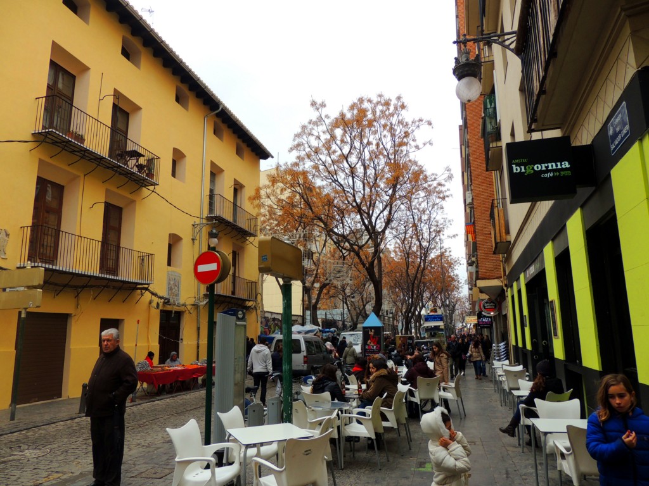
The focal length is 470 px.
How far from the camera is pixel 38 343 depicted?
1354 cm

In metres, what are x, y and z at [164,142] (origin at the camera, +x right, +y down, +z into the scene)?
(-6.85, -4.33, 20.17)

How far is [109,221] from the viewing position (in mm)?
17125

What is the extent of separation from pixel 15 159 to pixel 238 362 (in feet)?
33.0

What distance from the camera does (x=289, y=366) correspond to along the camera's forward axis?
641 cm

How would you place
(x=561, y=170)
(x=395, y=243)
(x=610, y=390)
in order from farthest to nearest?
(x=395, y=243), (x=561, y=170), (x=610, y=390)

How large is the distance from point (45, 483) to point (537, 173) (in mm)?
7407

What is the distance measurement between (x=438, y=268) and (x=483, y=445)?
35.7 meters

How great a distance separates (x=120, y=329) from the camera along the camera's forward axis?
16.8 metres

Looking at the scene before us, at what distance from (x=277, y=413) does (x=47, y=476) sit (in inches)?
125

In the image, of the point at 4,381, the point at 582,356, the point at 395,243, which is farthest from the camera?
the point at 395,243

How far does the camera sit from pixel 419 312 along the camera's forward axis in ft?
142

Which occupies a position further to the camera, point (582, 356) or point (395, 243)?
point (395, 243)

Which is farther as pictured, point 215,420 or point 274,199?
point 274,199

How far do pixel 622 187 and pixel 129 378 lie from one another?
227 inches

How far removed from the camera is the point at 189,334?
21125 millimetres

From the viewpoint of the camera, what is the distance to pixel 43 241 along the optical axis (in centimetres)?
1391

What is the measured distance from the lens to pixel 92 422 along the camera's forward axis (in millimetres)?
5566

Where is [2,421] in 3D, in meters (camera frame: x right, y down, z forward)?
(-7.01, 3.90, 10.27)

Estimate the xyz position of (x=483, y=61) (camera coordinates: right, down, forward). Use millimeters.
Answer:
(5947, -6798, 17578)

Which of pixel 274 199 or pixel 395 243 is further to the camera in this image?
pixel 395 243

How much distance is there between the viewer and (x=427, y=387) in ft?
30.8

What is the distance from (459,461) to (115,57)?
1827 cm
